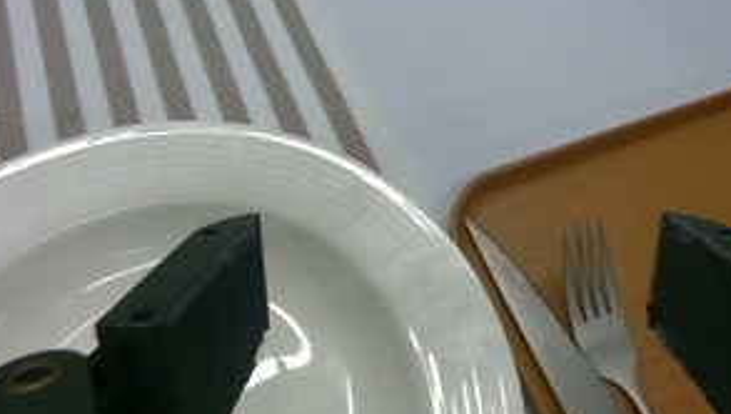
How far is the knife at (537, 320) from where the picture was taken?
8.2 inches
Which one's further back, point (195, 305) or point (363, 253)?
point (363, 253)
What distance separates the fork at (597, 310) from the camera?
8.3 inches
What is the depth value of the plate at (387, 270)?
7.5 inches
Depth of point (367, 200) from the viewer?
7.9 inches
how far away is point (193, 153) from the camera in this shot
8.2 inches
